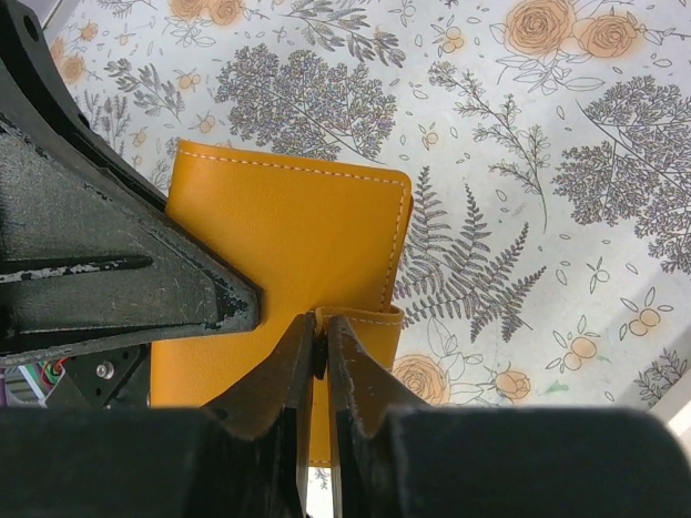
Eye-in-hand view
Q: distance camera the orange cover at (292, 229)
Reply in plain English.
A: Looking through the camera, the orange cover at (292, 229) is about 14.4 centimetres away.
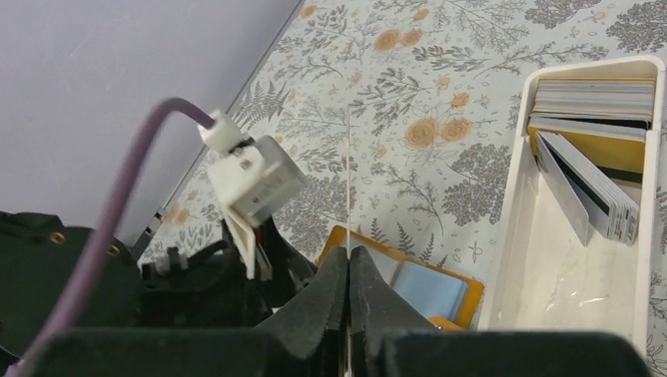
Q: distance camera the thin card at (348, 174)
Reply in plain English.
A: Looking through the camera, the thin card at (348, 174) is about 51.9 centimetres away.
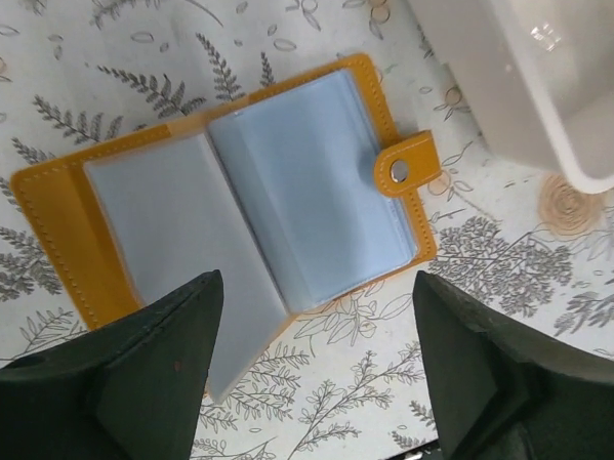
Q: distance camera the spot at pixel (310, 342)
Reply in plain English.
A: Looking through the camera, the spot at pixel (310, 342) is about 22.2 centimetres away.
